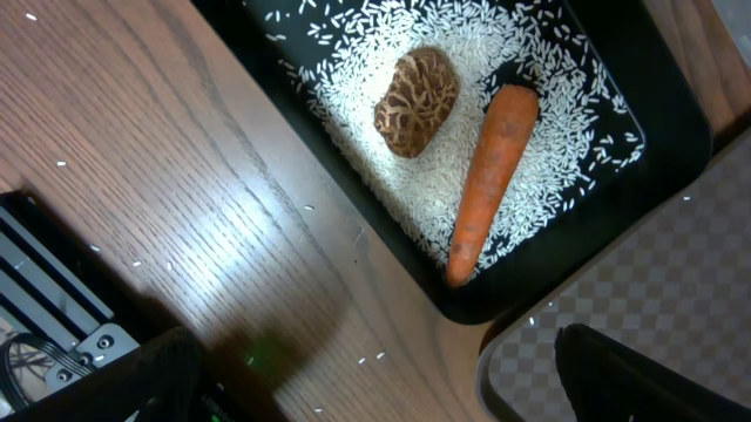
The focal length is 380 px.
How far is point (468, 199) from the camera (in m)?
0.242
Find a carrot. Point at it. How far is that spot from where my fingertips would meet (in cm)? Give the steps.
Where the fingertips would meet: at (374, 346), depth ≈ 9.5 cm
Carrot: at (512, 111), depth ≈ 22.1 cm
Forward = object depth - fingertip depth = 22.1 - 9.5 = 12.6 cm
Right of the fingertips ≈ 7.8 cm
Down from the fingertips ≈ -9.2 cm
Distance = √(forward² + right² + down²) = √(12.6² + 7.8² + (-9.2)²) = 17.4 cm
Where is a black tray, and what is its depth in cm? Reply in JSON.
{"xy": [509, 286], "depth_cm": 26.2}
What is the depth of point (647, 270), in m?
0.274
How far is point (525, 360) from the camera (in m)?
0.289
